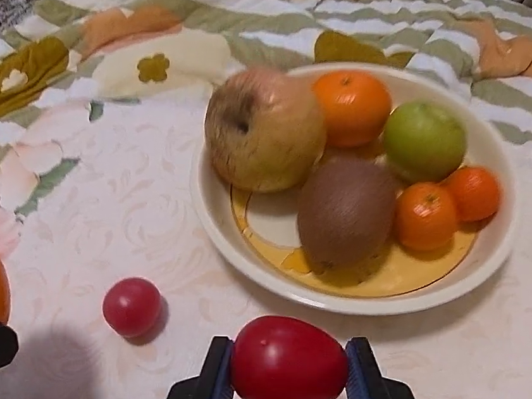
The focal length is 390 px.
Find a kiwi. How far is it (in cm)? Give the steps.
Position in the image: (348, 201)
Edge pixels: (337, 266), (354, 157)
Apparent size = √((354 - 337)² + (266 - 157)²) = 110 px
True size ≈ 5.7 cm
Depth = focal length · true size / apparent size = 390 · 5.7 / 110 = 20.2 cm
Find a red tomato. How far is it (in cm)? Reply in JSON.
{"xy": [288, 367], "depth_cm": 10.2}
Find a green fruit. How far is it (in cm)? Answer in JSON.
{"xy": [425, 138], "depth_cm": 20.4}
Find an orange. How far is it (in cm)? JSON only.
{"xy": [355, 101], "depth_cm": 22.7}
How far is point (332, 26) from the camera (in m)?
0.739
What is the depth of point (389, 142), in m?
0.220
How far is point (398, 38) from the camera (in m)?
0.671
